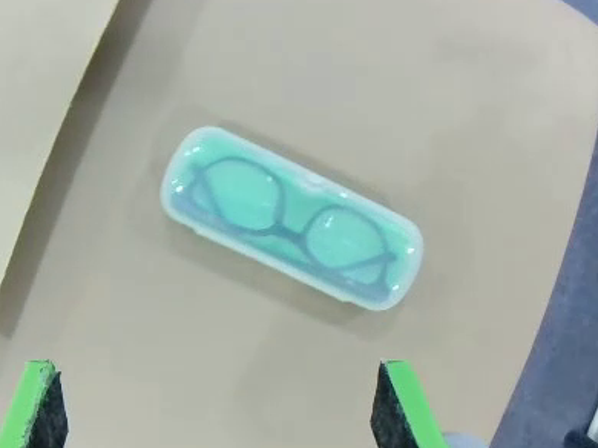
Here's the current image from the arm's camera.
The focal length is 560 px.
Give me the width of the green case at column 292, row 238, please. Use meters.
0.062 meters.
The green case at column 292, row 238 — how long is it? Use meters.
0.162 meters.
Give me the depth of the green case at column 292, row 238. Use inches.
12.9 inches.
